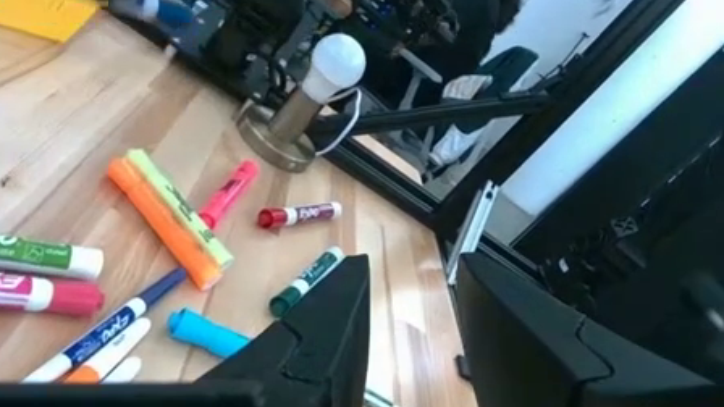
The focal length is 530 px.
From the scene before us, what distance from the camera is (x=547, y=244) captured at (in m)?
3.13

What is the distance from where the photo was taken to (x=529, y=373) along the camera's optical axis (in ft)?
0.24

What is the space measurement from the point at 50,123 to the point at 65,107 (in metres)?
0.03

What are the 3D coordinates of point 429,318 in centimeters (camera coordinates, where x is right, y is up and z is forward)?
(7.1, -12.1, 55.3)

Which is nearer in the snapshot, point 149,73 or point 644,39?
point 149,73

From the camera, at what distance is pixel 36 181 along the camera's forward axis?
1.130 feet

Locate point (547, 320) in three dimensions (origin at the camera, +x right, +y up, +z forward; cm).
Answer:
(2.7, -1.7, 7.5)

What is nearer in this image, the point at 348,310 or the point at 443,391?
the point at 348,310

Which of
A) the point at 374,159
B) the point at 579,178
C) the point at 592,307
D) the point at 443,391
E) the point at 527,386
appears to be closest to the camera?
the point at 527,386

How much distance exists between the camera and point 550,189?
3582mm

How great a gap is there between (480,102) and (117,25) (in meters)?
0.43

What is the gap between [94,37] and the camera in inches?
20.68

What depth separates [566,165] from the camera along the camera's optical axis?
11.639 feet

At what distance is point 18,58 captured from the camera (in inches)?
16.63

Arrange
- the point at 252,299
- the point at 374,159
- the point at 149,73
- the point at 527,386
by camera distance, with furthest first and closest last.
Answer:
1. the point at 374,159
2. the point at 149,73
3. the point at 252,299
4. the point at 527,386

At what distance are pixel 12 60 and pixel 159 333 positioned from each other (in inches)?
10.54

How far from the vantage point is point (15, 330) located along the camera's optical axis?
0.27 m

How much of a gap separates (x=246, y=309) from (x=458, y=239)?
36.6 cm

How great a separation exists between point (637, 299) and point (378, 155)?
43.3 centimetres

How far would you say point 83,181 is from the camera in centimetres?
37.3

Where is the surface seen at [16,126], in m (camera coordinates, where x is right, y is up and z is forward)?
(-0.244, 0.054, 0.369)

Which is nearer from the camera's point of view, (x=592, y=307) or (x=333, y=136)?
(x=333, y=136)

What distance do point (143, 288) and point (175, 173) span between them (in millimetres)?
140
